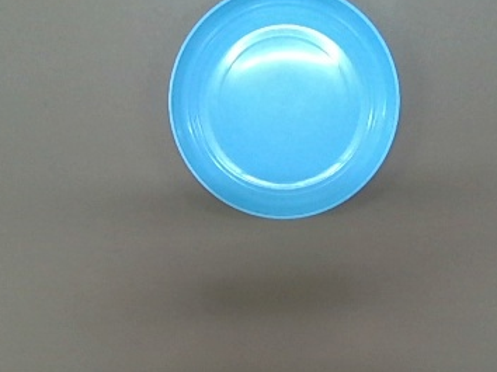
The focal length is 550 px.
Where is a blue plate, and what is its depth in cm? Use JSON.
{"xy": [285, 90], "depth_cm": 48.3}
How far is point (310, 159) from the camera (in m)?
0.496
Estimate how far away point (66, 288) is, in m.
0.548
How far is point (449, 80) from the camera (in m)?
0.478
